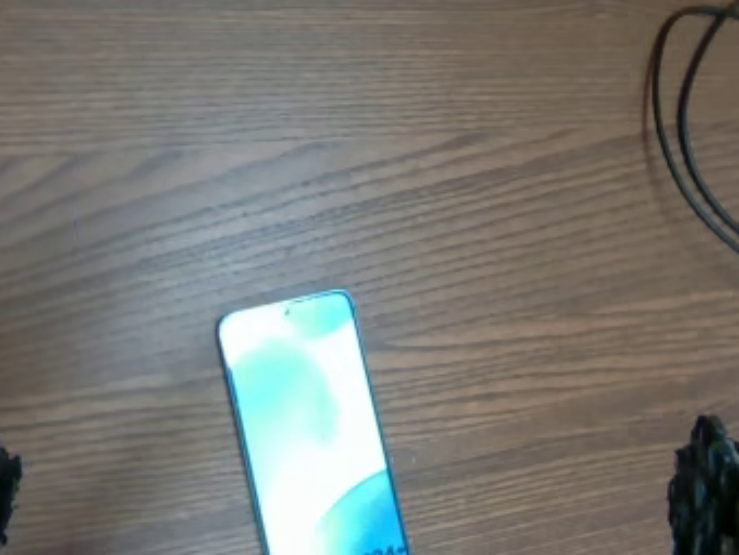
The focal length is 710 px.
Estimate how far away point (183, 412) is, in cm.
36.6
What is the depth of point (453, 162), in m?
0.439
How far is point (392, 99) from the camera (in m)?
0.434
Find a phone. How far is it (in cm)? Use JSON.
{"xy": [333, 532], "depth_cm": 37.0}
